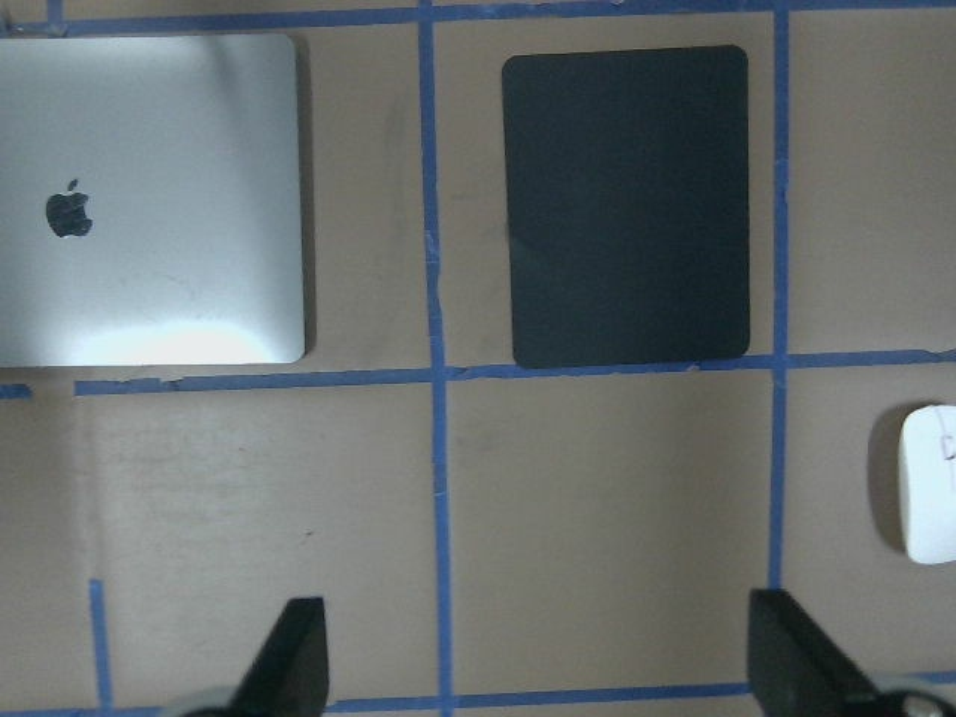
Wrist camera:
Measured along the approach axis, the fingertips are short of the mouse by 12.7 in.
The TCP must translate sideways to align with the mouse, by 11.9 in to the right.
